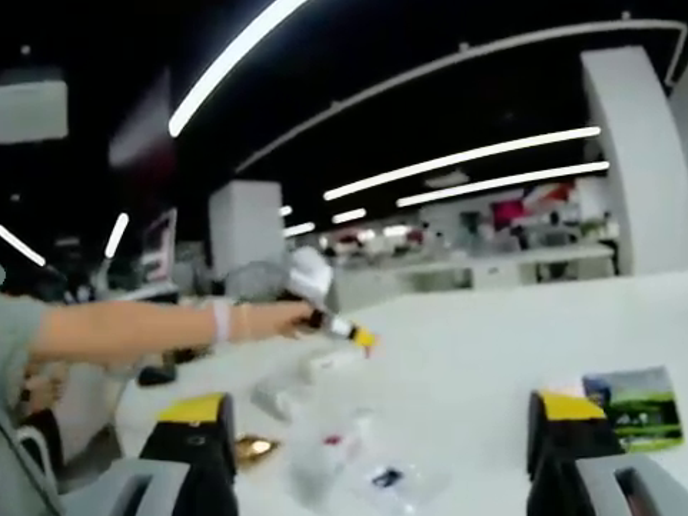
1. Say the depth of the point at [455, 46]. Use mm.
2142
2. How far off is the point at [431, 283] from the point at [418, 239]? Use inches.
82.7
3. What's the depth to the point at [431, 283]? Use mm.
3216
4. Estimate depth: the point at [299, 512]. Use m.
0.178
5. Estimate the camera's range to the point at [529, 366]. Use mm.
353
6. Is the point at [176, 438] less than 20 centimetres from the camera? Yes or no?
yes
